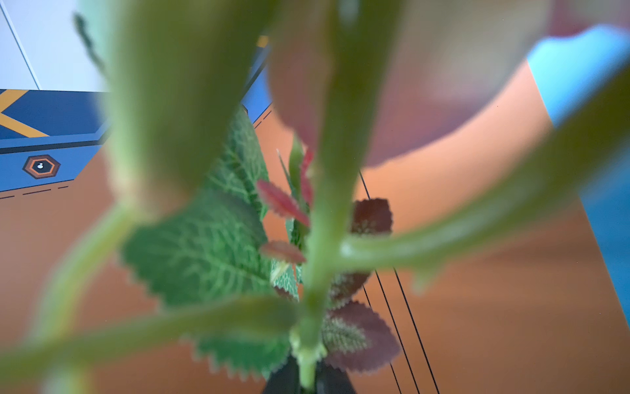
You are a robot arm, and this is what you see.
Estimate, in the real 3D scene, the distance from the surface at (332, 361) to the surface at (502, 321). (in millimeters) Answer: 306
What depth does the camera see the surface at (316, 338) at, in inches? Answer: 2.8
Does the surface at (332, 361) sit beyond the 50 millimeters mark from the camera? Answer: Yes
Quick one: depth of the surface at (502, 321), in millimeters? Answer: 257
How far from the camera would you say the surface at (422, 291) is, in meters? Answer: 0.318
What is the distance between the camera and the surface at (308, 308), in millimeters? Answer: 73
